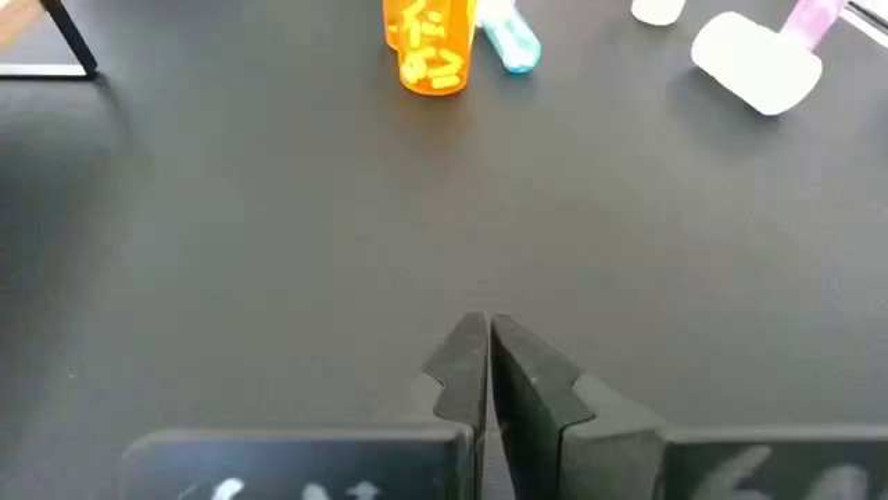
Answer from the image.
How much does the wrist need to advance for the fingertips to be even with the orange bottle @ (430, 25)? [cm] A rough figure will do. 15
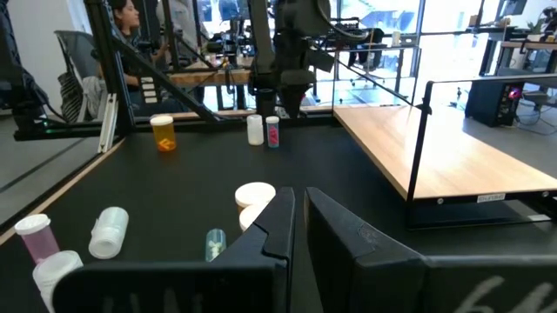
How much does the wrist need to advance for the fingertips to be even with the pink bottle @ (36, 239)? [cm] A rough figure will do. 12
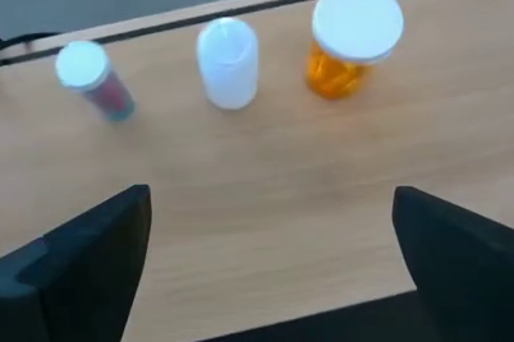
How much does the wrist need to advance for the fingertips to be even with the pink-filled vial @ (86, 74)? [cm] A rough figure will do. 11
